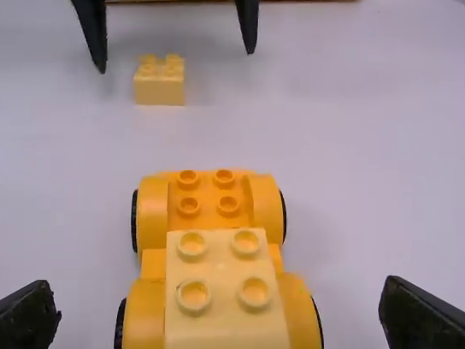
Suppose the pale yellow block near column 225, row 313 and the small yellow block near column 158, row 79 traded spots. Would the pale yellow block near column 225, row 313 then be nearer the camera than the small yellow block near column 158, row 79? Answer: no
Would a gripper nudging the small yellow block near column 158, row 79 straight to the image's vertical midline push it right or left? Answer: right
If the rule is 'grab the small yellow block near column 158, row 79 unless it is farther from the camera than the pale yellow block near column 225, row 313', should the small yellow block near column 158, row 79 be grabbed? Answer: no
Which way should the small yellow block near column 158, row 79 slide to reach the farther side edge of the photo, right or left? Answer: right
